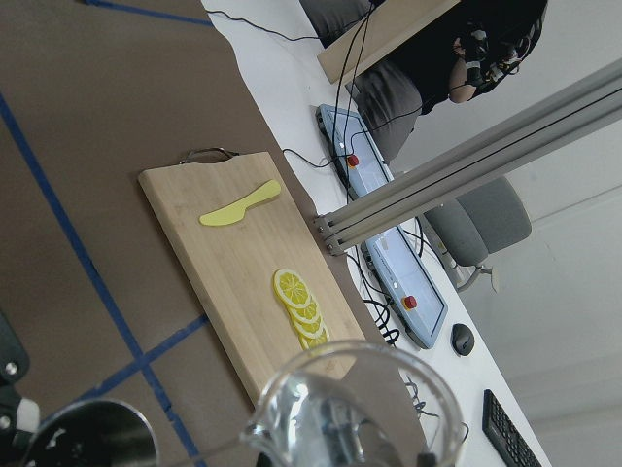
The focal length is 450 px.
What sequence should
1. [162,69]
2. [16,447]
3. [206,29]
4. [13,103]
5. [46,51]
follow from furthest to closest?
[206,29] → [162,69] → [46,51] → [13,103] → [16,447]

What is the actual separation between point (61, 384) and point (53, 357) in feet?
0.073

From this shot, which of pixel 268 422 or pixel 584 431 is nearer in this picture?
pixel 268 422

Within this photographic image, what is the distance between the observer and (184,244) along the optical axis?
48.2 centimetres

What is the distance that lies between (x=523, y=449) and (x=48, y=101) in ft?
4.520

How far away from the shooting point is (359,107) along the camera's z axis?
1.452m

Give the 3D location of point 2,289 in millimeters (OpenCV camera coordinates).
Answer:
(-241, 45, 348)

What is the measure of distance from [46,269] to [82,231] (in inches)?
2.05

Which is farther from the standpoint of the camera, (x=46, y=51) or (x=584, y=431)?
(x=584, y=431)

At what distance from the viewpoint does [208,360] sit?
0.468 metres

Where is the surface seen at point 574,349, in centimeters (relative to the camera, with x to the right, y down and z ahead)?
(145.3, 65.1, 248.1)

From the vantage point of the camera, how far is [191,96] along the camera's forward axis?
624 mm

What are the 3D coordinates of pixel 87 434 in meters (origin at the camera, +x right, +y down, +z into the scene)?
(-0.083, 0.075, 0.167)

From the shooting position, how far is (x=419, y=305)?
1079 mm

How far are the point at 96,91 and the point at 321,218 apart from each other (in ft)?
1.170

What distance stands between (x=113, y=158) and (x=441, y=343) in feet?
3.095

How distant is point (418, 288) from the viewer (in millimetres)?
1122

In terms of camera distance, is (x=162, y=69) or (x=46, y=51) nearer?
(x=46, y=51)

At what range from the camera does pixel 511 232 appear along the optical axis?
7.503 ft

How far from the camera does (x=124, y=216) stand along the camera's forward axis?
1.513ft

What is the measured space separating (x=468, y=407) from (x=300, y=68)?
974 mm

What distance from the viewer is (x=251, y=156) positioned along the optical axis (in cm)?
64.2

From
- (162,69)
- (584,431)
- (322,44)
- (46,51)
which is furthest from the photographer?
(584,431)
